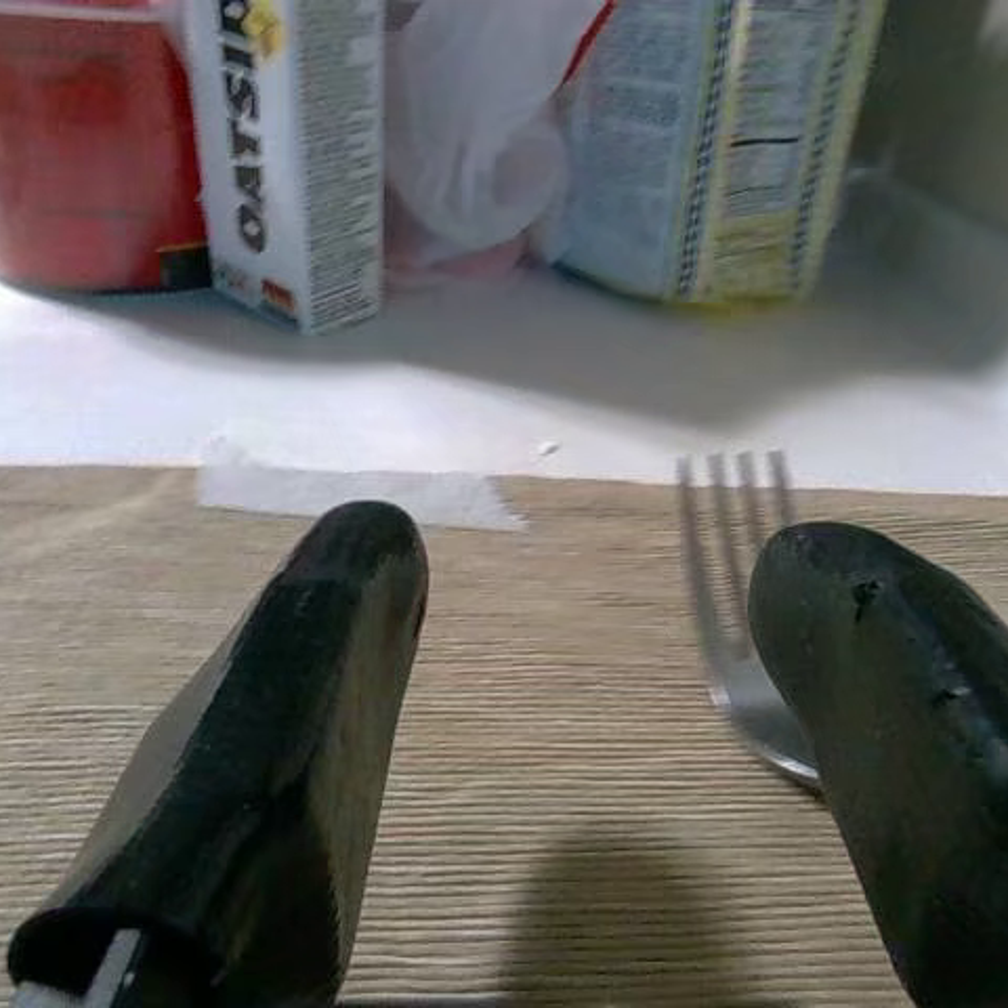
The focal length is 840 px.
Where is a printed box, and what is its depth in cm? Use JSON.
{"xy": [719, 137], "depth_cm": 26.3}
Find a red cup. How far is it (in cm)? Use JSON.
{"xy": [57, 137], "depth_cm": 24.4}
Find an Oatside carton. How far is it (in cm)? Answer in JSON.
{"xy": [288, 148], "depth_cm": 22.5}
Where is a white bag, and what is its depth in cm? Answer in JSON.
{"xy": [490, 127], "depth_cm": 25.7}
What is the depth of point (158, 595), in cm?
14.7
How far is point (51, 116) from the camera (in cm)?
24.0
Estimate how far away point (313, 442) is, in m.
0.200
